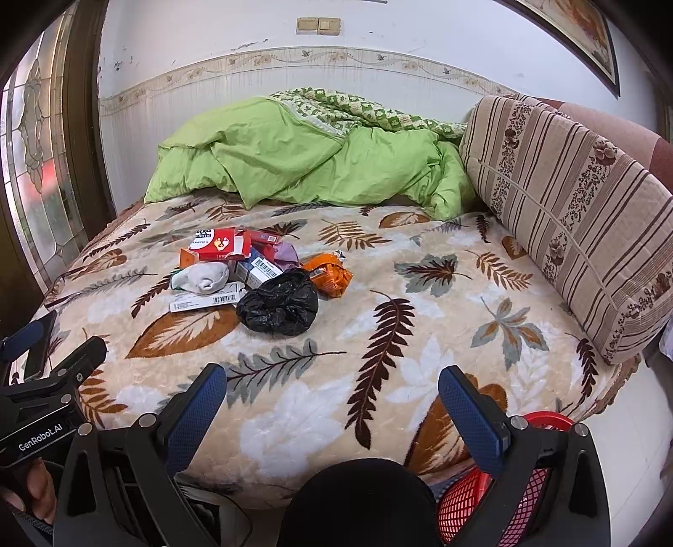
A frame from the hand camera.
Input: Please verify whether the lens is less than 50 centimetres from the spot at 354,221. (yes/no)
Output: no
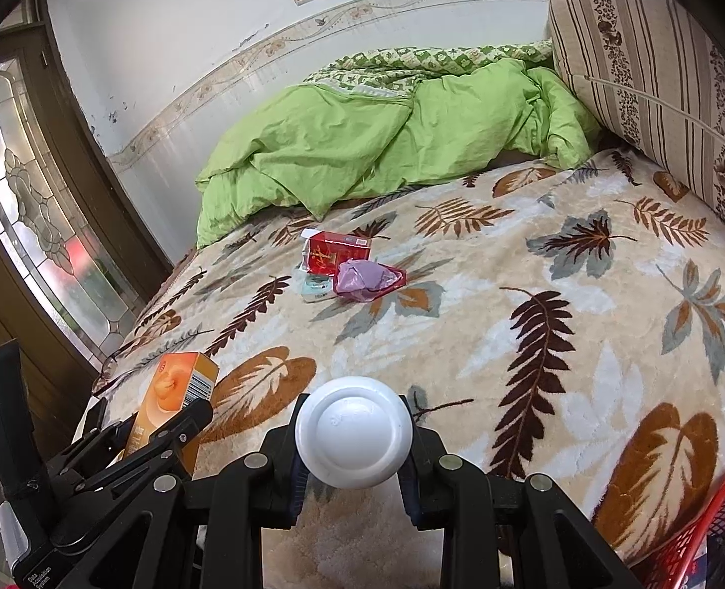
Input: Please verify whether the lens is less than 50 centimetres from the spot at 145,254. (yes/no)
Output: no
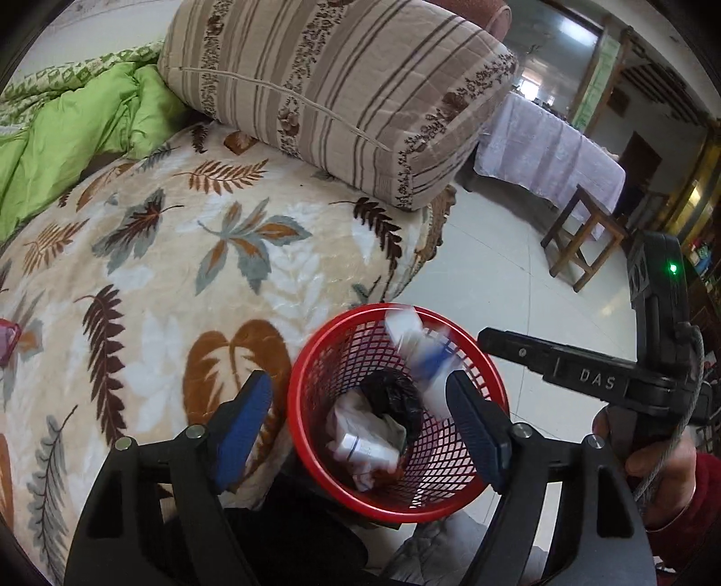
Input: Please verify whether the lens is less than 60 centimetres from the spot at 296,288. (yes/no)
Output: yes
